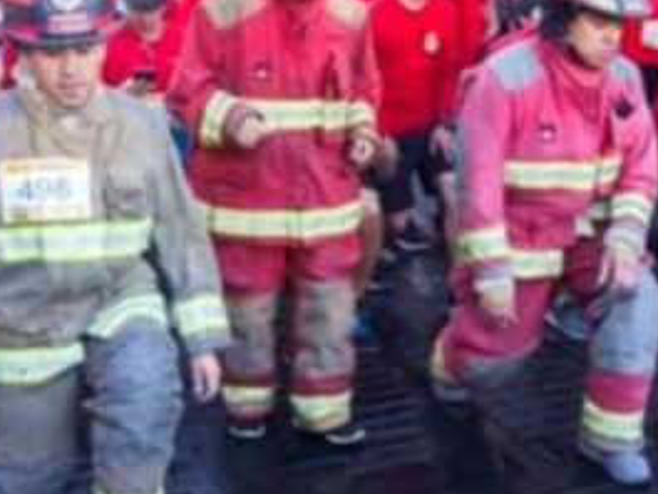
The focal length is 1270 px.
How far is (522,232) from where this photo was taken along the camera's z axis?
3988 mm

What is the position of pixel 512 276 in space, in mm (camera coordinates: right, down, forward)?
(567, 91, 3898)

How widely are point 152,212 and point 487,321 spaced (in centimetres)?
117

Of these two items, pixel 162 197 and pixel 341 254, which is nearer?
pixel 162 197

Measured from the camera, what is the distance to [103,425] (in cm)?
330

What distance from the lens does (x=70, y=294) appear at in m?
3.36

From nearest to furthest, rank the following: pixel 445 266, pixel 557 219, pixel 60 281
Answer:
1. pixel 60 281
2. pixel 557 219
3. pixel 445 266

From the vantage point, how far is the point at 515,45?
157 inches

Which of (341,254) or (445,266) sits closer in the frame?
(341,254)

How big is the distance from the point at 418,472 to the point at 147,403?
1.08 meters

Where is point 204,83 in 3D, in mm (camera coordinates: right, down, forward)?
(-399, -534, 4140)

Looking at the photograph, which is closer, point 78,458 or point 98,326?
point 98,326

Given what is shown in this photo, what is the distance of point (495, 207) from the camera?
3.85 metres

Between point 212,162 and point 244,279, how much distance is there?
15.7 inches

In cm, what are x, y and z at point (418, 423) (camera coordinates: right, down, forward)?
(31, 60, 444)

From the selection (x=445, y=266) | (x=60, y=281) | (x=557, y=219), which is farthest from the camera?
(x=445, y=266)

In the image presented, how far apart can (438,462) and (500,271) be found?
0.68 metres

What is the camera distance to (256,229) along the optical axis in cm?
412

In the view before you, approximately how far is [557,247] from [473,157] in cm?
42

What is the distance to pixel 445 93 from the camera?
20.0ft

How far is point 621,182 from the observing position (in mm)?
3999

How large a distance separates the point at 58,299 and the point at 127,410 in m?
0.35

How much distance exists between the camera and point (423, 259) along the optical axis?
6851mm
